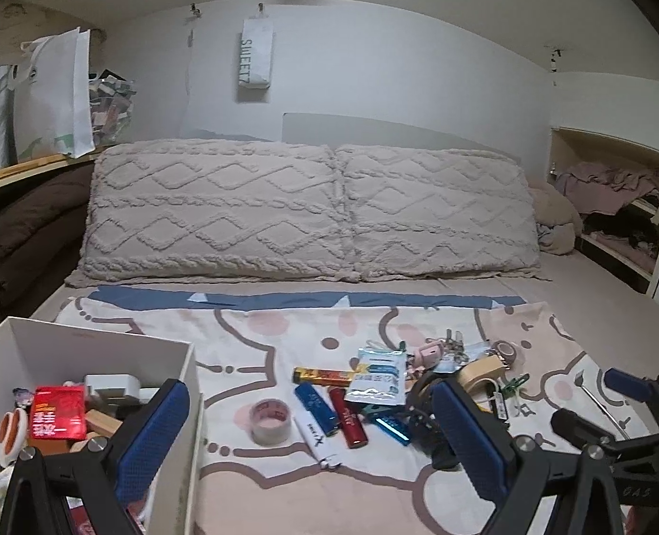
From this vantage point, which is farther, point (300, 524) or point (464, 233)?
point (464, 233)

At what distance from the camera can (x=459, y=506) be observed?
0.18m

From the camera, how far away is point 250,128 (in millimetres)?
1015

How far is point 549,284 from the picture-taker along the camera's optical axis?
28.14 inches

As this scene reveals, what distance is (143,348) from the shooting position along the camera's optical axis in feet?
0.74

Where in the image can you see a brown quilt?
(3,257)

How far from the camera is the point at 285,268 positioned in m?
0.61

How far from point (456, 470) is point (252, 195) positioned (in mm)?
623

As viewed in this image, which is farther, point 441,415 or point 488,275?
point 488,275

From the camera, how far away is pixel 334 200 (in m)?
0.72

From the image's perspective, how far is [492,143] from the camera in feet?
3.77

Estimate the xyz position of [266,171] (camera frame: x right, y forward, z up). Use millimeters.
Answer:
(-145, 654, 228)

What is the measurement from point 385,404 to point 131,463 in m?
0.28

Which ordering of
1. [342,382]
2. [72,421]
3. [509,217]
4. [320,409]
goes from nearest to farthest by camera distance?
[72,421] < [320,409] < [342,382] < [509,217]

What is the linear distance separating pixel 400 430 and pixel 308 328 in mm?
202

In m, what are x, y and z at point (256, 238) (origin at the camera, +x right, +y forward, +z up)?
(-0.154, 0.606, 0.064)

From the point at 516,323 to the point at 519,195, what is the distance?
0.53 meters

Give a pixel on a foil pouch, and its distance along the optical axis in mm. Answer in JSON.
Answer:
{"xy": [378, 376], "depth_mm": 327}

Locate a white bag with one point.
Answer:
(55, 96)

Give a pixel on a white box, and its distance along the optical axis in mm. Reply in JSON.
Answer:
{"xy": [169, 367], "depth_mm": 235}

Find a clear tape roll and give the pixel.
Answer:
(270, 421)

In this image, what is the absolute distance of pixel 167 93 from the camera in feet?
2.92
